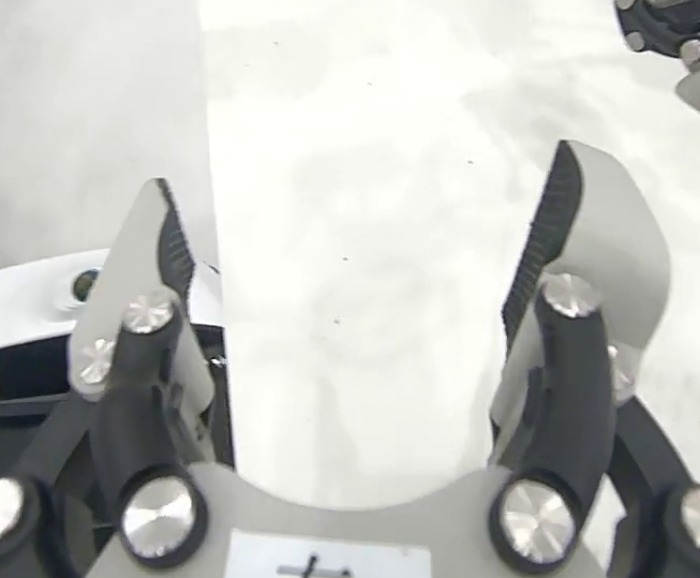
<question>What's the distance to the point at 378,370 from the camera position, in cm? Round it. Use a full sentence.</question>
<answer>The distance between the lens and the point at 378,370 is 32 cm.</answer>
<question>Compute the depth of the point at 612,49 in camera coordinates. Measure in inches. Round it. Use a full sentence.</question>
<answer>The point at 612,49 has a depth from the camera of 13 in.</answer>
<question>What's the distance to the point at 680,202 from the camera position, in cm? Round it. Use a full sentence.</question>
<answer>The camera is separated from the point at 680,202 by 30 cm.</answer>
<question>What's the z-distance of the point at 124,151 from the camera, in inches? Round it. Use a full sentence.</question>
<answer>The estimated depth of the point at 124,151 from the camera is 51 in.</answer>
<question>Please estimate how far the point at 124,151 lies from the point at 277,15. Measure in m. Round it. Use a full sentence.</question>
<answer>A string stretched from the point at 124,151 to the point at 277,15 would measure 1.02 m.</answer>
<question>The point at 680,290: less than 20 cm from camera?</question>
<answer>No.</answer>
